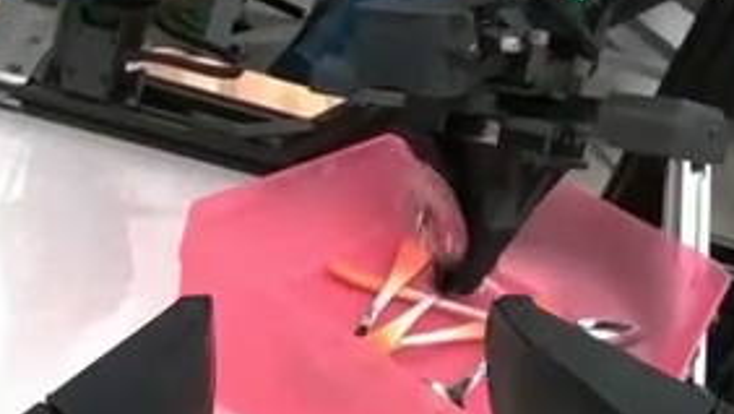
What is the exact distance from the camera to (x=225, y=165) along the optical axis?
513 mm

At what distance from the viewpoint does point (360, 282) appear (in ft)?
1.44

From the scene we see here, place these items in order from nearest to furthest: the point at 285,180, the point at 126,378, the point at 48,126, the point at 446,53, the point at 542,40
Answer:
the point at 126,378, the point at 446,53, the point at 542,40, the point at 285,180, the point at 48,126

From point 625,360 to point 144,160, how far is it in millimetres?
432

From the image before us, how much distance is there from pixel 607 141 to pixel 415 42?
8.1 centimetres

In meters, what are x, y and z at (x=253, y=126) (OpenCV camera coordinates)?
(-0.074, -0.052, 0.536)

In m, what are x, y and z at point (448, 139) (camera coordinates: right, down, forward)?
(0.034, -0.030, 0.374)

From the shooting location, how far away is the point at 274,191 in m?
0.37

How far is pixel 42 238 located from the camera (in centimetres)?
38.5

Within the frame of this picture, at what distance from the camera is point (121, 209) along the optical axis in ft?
1.41

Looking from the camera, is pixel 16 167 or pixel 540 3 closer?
pixel 540 3

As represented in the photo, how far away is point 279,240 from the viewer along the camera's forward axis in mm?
390

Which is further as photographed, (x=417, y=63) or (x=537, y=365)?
(x=417, y=63)

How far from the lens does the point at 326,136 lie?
0.52 metres

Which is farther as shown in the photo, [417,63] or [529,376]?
[417,63]

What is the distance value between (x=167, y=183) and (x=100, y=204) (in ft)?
0.17

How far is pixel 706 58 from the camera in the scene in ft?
1.75

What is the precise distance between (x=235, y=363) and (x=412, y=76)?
0.421 feet

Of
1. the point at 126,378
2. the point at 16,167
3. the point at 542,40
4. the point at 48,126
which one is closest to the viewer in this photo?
the point at 126,378

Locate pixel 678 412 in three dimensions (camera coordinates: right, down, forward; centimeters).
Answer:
(2.6, 1.8, 7.6)

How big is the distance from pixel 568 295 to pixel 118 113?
0.29m

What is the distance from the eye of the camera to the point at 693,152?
12.48 inches

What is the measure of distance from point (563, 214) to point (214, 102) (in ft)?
0.76
